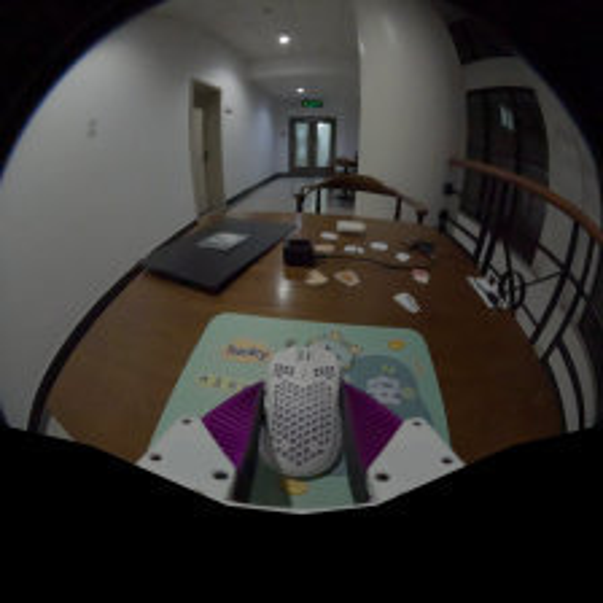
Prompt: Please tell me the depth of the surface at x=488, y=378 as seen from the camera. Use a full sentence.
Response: The depth of the surface at x=488, y=378 is 0.20 meters.

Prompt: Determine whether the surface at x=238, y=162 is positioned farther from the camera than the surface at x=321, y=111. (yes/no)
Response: no

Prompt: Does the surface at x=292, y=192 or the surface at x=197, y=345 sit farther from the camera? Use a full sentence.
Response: Depth comparison of the surface at x=292, y=192 and the surface at x=197, y=345: the farther is the surface at x=292, y=192.

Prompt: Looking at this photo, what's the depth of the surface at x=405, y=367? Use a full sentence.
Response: In this image, the depth of the surface at x=405, y=367 is roughly 0.23 meters.

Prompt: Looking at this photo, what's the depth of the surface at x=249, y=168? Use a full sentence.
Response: The surface at x=249, y=168 has a depth from the camera of 4.22 meters.

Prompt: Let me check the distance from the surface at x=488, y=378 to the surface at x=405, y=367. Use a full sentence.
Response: The distance from the surface at x=488, y=378 to the surface at x=405, y=367 is 0.12 meters.

